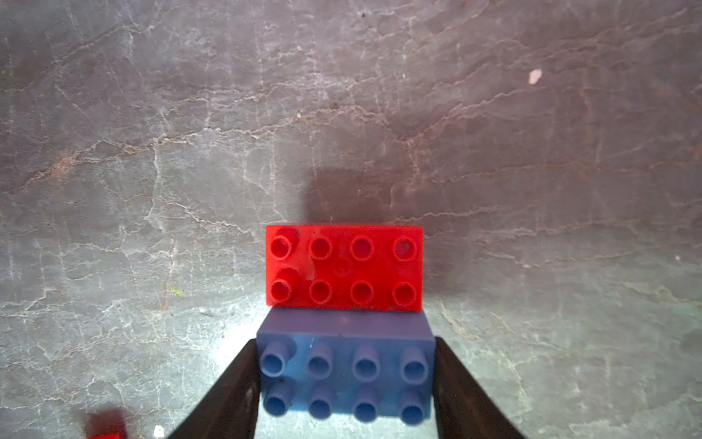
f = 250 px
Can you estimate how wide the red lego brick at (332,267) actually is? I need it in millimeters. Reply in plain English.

A grasp on the red lego brick at (332,267) requires a jaw opening of about 31mm.

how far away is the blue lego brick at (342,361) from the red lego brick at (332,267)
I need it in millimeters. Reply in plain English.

As the crow flies, the red lego brick at (332,267) to the blue lego brick at (342,361) is 31mm.

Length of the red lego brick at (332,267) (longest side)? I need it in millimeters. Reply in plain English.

A ruler laid along the red lego brick at (332,267) would read about 63mm.

